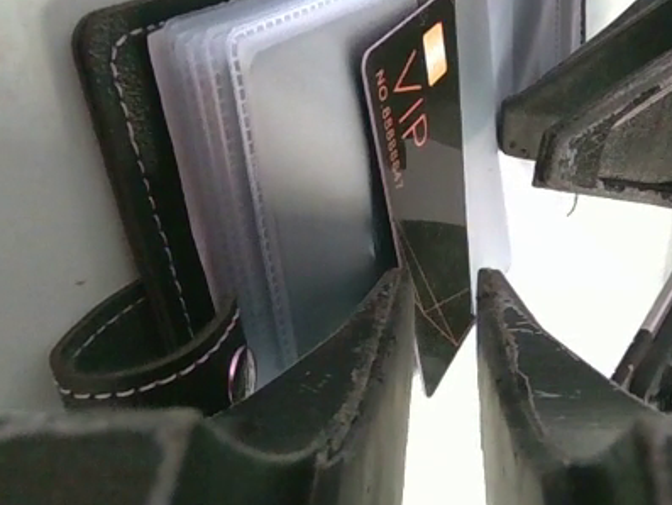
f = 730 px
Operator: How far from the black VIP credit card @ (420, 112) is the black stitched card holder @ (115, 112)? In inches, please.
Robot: 2.5 inches.
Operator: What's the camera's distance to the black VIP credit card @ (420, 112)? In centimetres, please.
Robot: 14.7 centimetres.
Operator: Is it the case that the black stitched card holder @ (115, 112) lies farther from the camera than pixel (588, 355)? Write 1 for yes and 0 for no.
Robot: 0
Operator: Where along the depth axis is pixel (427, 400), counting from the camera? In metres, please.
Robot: 0.208 metres.
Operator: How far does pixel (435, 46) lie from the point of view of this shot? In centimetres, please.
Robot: 14.6 centimetres.
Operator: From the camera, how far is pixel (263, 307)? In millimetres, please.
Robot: 125 millimetres.
